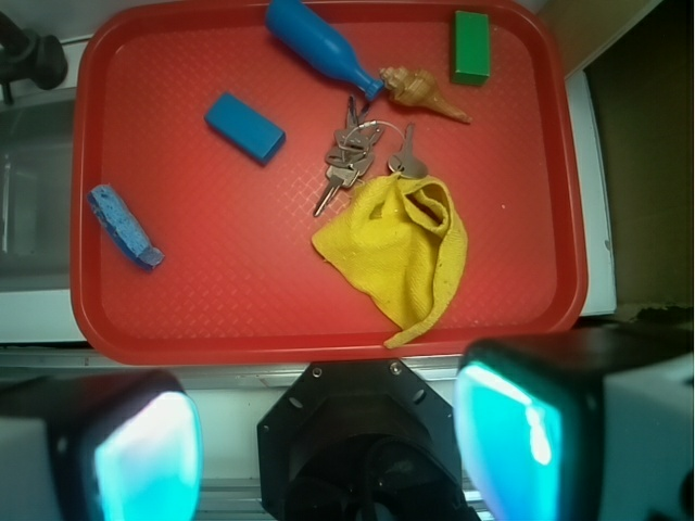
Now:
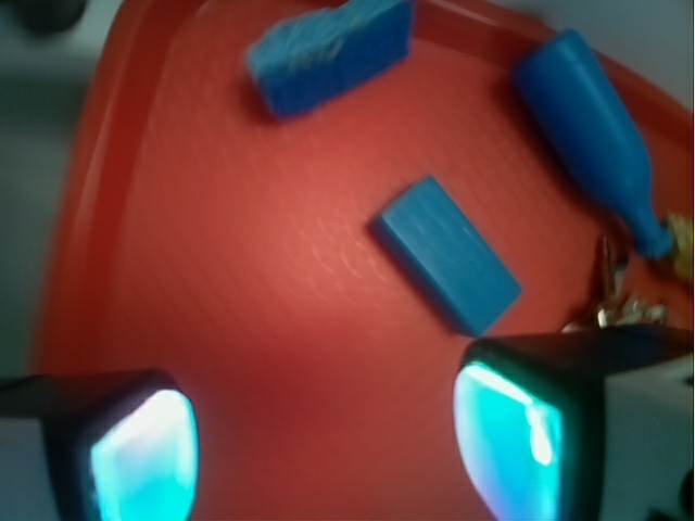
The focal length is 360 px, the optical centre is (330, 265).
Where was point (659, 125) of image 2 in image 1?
[383, 20]
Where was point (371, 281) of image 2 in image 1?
[218, 152]
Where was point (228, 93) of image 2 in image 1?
[136, 87]
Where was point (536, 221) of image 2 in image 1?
[304, 101]
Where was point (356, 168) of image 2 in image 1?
[200, 102]
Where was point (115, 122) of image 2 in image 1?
[89, 112]
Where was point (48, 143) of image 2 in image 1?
[65, 133]
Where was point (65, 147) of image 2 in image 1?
[73, 132]
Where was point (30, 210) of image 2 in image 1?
[64, 163]
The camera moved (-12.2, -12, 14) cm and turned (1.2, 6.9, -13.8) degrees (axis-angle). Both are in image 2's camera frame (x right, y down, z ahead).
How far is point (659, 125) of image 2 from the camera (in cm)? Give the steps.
Match in image 1: (383, 20)
Lens distortion: too large to triangulate
Depth ~ 17.7 cm
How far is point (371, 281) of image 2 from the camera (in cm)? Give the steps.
Match in image 1: (218, 152)
Lens distortion: small
Without the rotation = (218, 152) rotated by (-1.2, -6.9, 13.8) degrees = (201, 126)
Shift in x = 201 - 371 = -170 px
Pixels from centre = 201 - 330 = -129 px
Depth = (focal length * move right - pixels from centre * move ahead) / shift = (360 * (-12.2) - (-129) * 14) / (-170) = (-4392 - (-1806)) / (-170) = -2586 / (-170) = 15.2 cm
